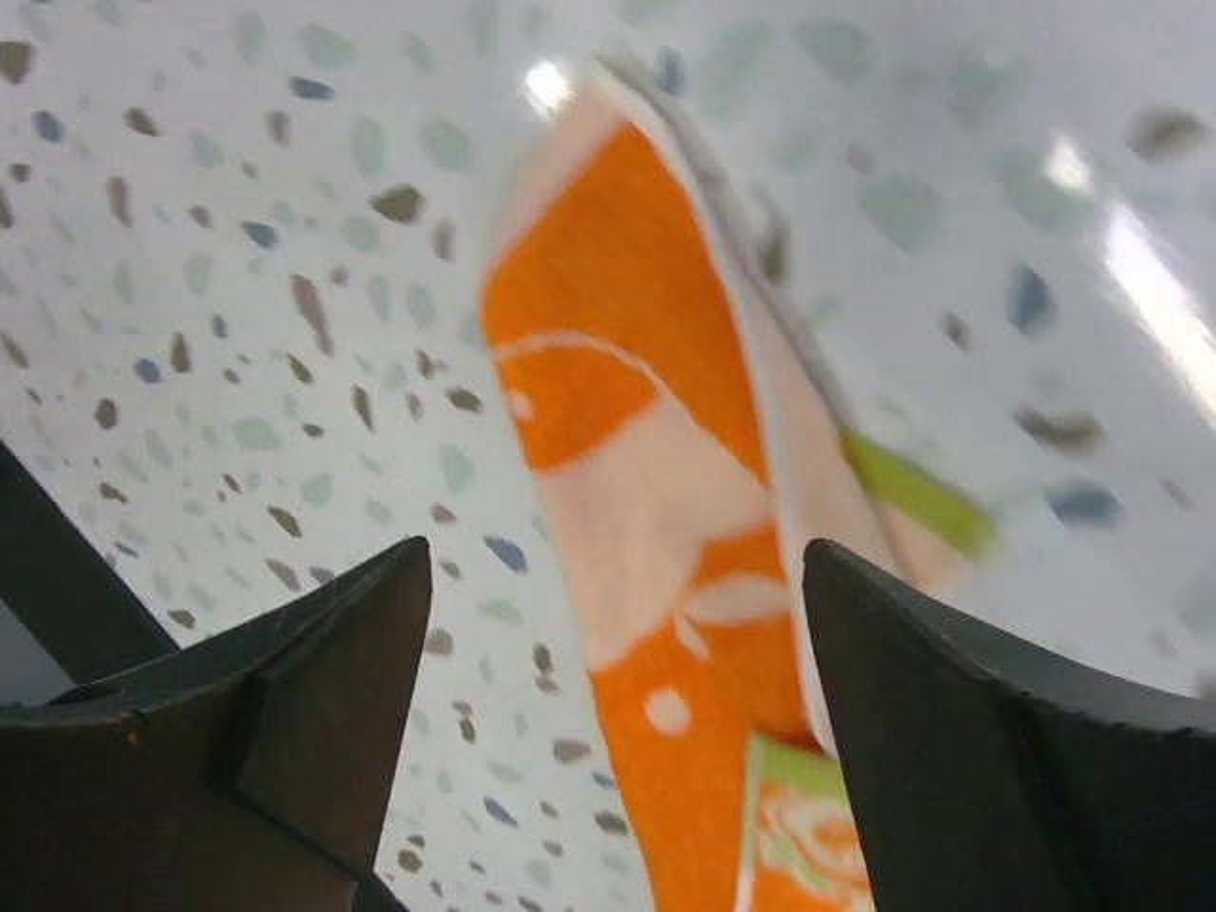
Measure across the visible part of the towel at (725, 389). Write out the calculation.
Real size ≈ 21.1 cm
Edges: (632, 76), (832, 750)
Size in the image = √((832 - 632)² + (750 - 76)²) = 703 px
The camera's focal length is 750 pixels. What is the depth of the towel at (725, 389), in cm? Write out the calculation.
Distance from the camera = focal length · real size / size in the image = 750 · 21.1 / 703 = 22.5 cm
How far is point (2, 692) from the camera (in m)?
0.508
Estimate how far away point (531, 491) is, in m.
0.268
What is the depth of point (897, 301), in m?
0.195
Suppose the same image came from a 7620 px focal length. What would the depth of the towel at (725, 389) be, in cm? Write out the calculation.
Distance from the camera = focal length · real size / size in the image = 7620 · 21.1 / 703 = 228.7 cm
